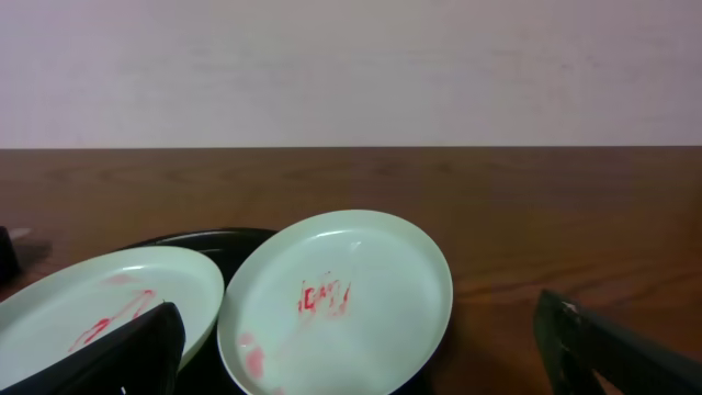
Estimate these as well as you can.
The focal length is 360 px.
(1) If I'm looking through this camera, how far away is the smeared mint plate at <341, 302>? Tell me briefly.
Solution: Roughly 283 millimetres.
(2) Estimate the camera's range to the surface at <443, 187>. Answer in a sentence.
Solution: It's roughly 482 millimetres from the lens.
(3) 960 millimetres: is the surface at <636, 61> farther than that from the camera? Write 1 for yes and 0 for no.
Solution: 0
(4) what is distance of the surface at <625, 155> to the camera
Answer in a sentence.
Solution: It's roughly 551 millimetres from the lens.
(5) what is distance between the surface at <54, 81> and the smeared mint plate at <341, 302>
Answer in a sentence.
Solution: I'd say 641 millimetres.
